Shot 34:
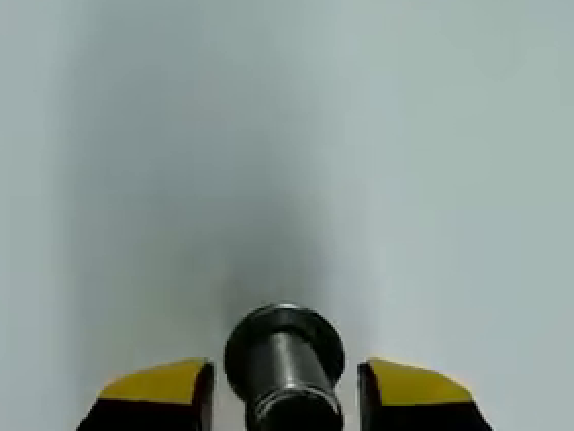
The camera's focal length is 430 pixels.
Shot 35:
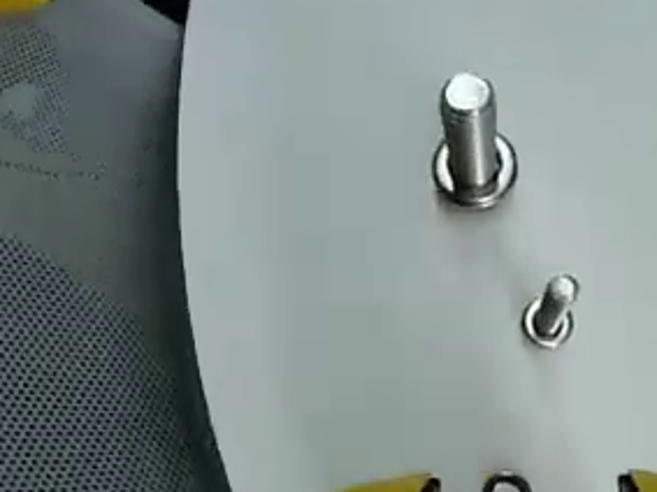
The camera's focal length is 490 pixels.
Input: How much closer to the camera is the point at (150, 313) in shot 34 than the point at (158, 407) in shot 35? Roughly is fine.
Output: 10cm
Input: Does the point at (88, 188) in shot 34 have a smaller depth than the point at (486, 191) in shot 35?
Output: yes
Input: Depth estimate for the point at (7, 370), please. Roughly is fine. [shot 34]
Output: 13cm
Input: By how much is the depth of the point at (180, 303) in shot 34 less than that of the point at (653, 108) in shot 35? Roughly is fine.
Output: 6cm
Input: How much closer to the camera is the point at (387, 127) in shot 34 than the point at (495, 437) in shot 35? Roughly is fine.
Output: 2cm
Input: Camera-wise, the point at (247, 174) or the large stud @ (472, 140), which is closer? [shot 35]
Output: the large stud @ (472, 140)
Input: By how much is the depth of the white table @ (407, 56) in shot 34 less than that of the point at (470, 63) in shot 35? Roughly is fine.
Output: 9cm
